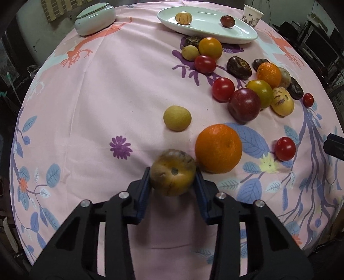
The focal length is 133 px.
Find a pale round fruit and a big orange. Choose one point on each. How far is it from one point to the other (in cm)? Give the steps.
Pale round fruit: at (177, 117), depth: about 12.9 cm
Big orange: at (218, 148), depth: about 10.3 cm
Difference across the image: about 4.3 cm
Depth difference = 12.9 - 10.3 = 2.6 cm
Straight-line distance = sqrt(difference across the image^2 + depth difference^2) = sqrt(4.3^2 + 2.6^2) = 5.0 cm
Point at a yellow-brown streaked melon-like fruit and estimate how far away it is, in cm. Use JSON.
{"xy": [173, 172], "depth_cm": 10.3}
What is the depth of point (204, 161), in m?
0.110
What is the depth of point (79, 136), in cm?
13.7
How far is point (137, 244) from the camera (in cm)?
9.8
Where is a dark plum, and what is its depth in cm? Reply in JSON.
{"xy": [244, 106], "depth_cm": 12.3}
